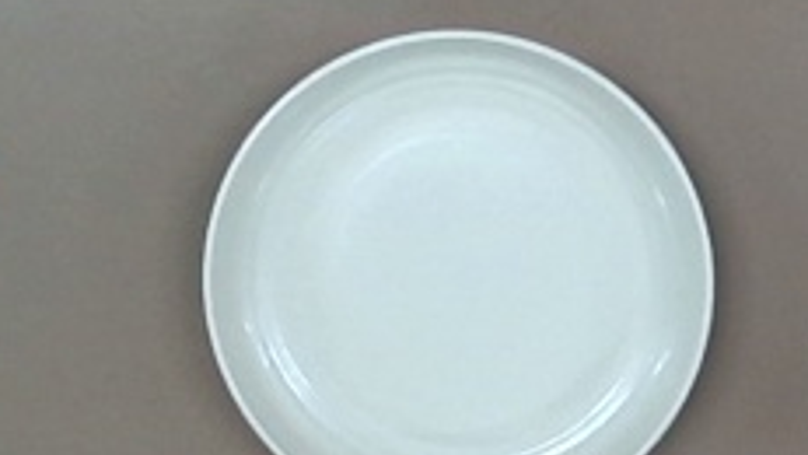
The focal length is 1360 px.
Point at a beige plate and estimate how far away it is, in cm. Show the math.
Pixel: (459, 281)
Endpoints: (204, 283), (715, 283)
Span in pixels = 715 - 204 = 511 px
Physical span ≈ 19.9 cm
Distance = focal length * physical span / span in pixels = 1360 * 19.9 / 511 = 53.0 cm
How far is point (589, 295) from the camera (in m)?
0.546
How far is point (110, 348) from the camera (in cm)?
56.0
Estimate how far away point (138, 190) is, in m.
0.549
